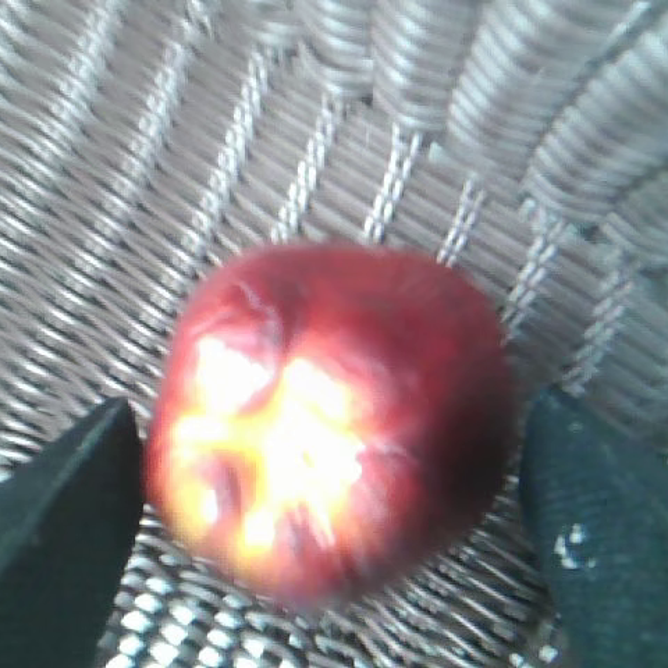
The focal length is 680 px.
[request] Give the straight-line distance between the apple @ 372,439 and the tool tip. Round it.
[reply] Around 3 centimetres.
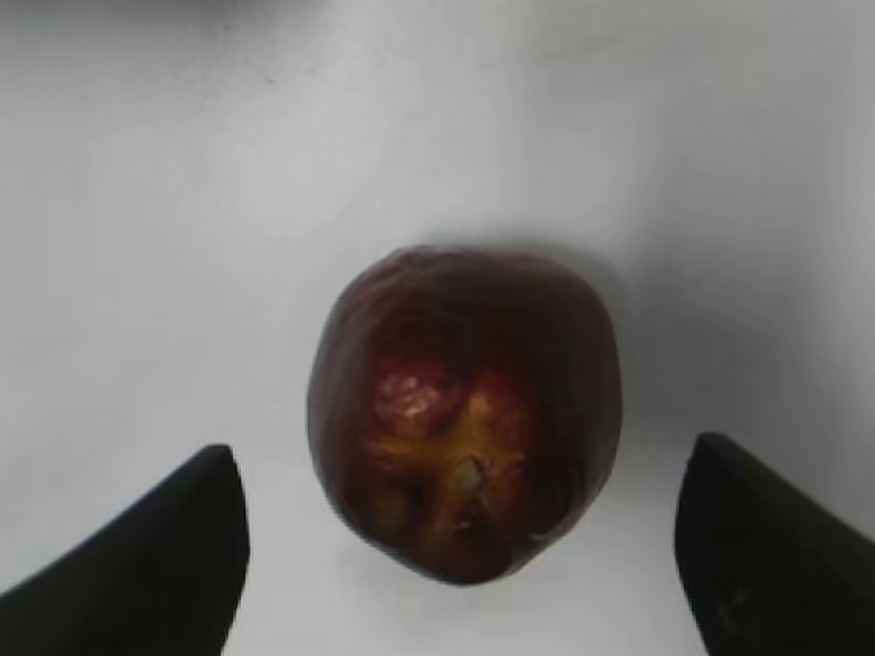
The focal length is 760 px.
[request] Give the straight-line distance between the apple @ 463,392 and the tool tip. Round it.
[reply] Around 2 centimetres.
